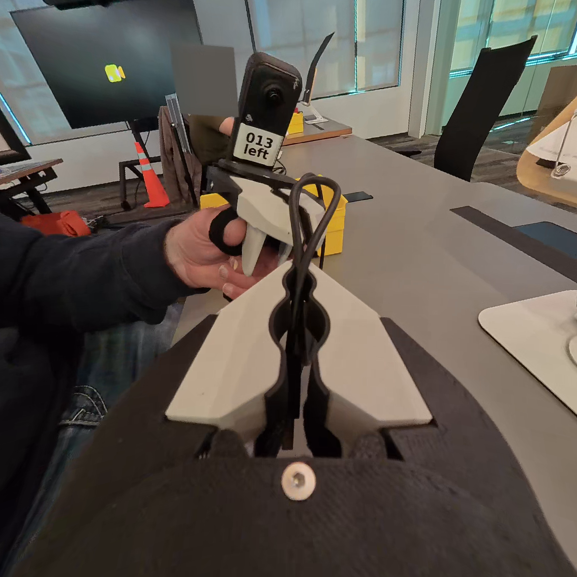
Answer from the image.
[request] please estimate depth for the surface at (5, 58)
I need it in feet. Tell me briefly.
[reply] Roughly 12.9 feet from the viewpoint.
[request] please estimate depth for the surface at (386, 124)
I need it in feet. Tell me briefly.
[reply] Roughly 15.7 feet from the viewpoint.
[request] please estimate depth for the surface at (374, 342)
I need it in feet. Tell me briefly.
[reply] Roughly 0.3 feet from the viewpoint.
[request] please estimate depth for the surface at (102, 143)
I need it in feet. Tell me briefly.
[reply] Roughly 14.2 feet from the viewpoint.
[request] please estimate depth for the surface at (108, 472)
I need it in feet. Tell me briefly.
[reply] Roughly 0.2 feet from the viewpoint.
